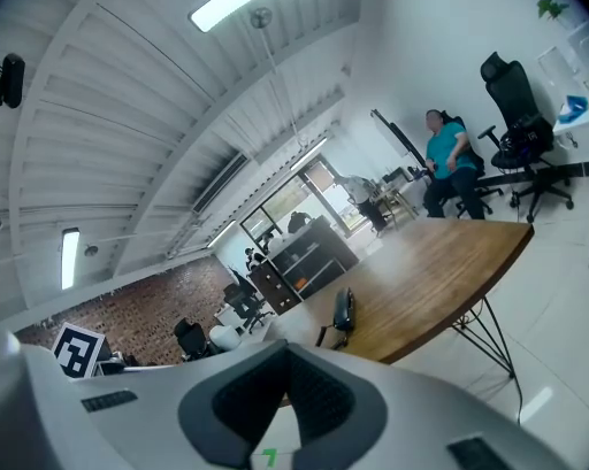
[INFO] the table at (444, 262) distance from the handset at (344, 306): 0.30 meters
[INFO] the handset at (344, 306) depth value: 0.46 meters
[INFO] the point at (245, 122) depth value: 2.31 meters
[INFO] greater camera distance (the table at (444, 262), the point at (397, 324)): the table at (444, 262)
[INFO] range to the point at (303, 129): 3.21 meters
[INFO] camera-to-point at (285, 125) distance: 3.08 meters
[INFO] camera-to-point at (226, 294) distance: 3.24 meters
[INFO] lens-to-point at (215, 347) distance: 2.95 meters
